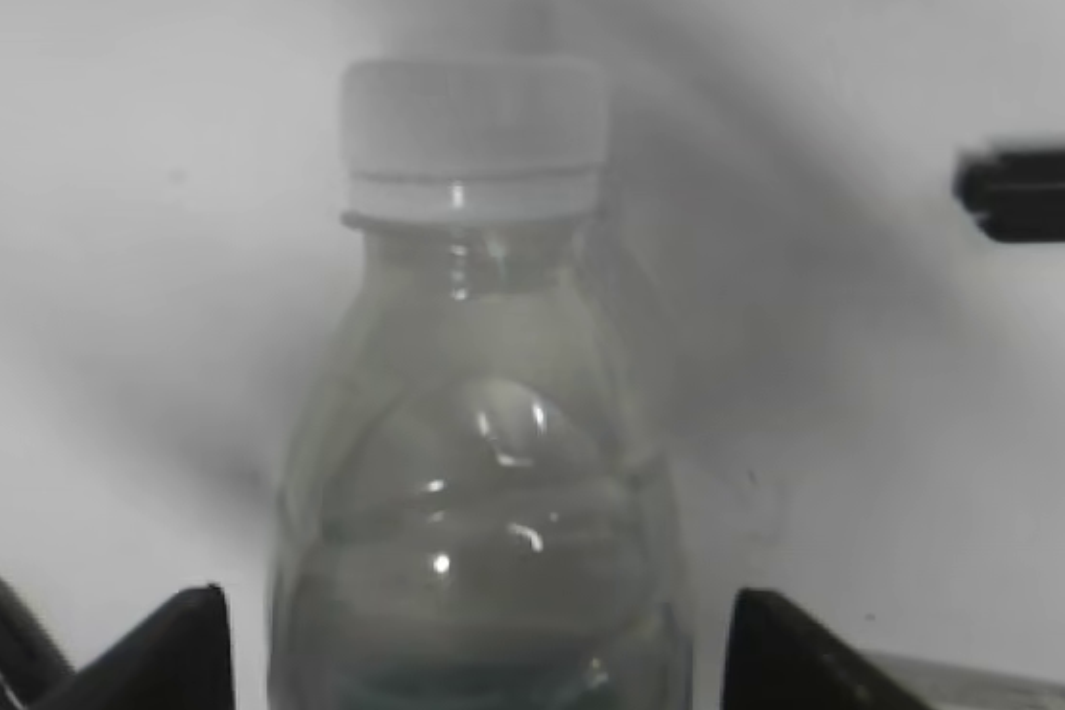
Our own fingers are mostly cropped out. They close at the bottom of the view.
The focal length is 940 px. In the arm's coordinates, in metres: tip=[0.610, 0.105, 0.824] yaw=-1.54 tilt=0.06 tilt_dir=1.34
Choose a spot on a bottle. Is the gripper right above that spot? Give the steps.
Bottle: pixel (482, 553)
Going straight down, the gripper lands at: (485, 552)
Gap right in the picture ≈ 0.000 m
Gap up in the picture ≈ 0.000 m
Picture right, in the arm's axes = (cos(yaw), sin(yaw)) = (cos(-1.54), sin(-1.54)) = (0.031, -1.000)
Picture up, in the arm's axes = (-sin(yaw), cos(yaw)) = (1.000, 0.031)
Move = gap right × picture right + gap up × picture up = 0.000 × (0.031, -1.000) + 0.000 × (1.000, 0.031) = (0.000, 0.000) m
Goal = tip + move = (0.610, 0.105) + (0.000, 0.000) = (0.610, 0.105) m
Length of the move = √(0.000² + 0.000²) = 0.000 m
Lined up (within 0.02 m)? 0.000 < 0.02, so yes
